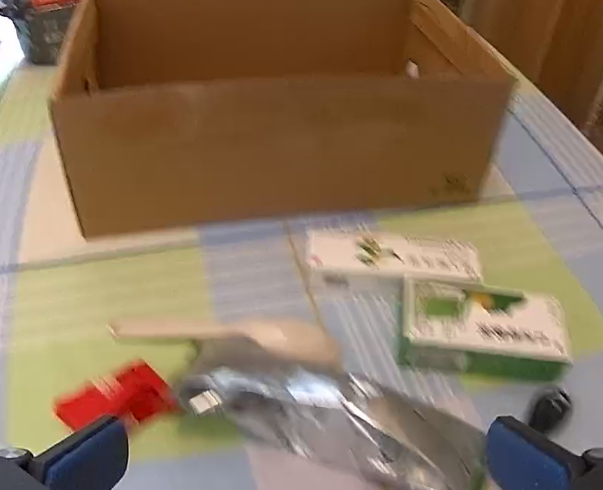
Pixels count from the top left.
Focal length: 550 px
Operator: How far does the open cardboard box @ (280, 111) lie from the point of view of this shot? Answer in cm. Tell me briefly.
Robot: The open cardboard box @ (280, 111) sits about 36.4 cm away.
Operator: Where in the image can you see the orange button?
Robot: I can't see the orange button here.
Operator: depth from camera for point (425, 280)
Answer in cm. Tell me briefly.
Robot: Roughly 37.0 cm from the viewpoint.
